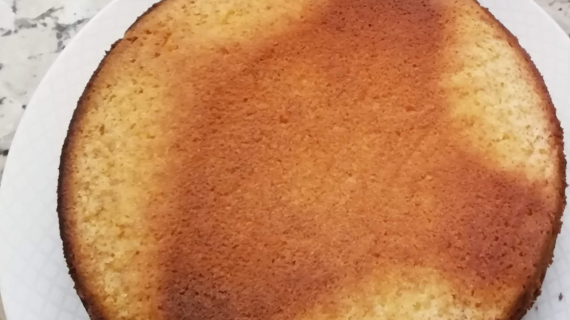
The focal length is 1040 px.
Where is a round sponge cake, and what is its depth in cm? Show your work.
Position in the image: (313, 190)
Edges: (71, 269), (551, 107)
Size in the image = √((551 − 71)² + (269 − 107)²) = 507 px
Real size ≈ 22.5 cm
Distance = focal length × real size / size in the image = 1040 × 22.5 / 507 = 46.2 cm
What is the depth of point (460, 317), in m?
0.443
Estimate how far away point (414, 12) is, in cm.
50.3
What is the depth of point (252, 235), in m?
0.452
